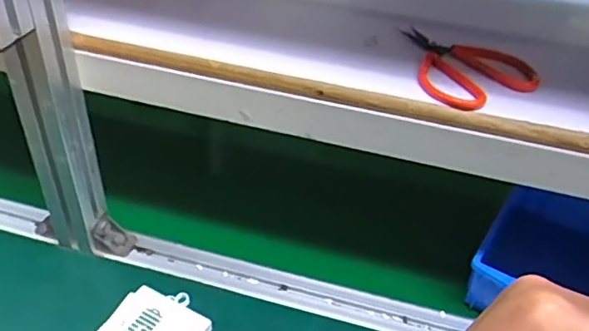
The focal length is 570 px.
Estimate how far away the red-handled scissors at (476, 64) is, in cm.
49.0
